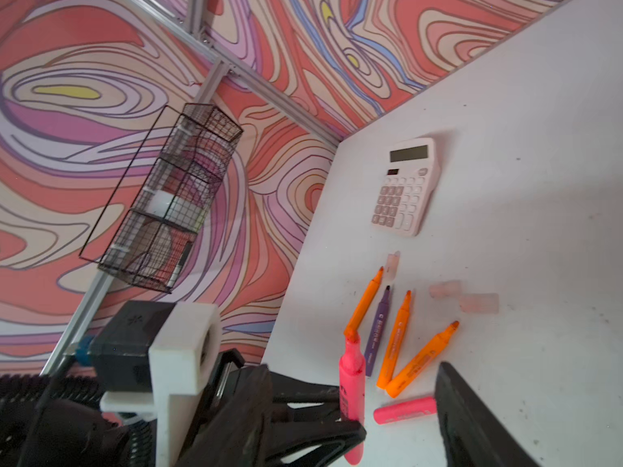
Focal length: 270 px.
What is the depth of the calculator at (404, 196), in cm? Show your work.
Real size: about 14.6 cm
Opposite edges: (395, 232), (420, 138)
Apparent size = sqrt((420 - 395)^2 + (232 - 138)^2) = 97 px
Depth = focal length * real size / apparent size = 270 * 14.6 / 97 = 40.6 cm
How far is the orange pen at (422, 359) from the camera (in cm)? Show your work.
Real size: about 11.8 cm
Opposite edges: (388, 394), (459, 322)
Apparent size = sqrt((459 - 388)^2 + (394 - 322)^2) = 101 px
Depth = focal length * real size / apparent size = 270 * 11.8 / 101 = 31.5 cm
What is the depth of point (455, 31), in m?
0.48
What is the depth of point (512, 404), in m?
0.23
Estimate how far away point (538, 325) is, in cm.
24.3
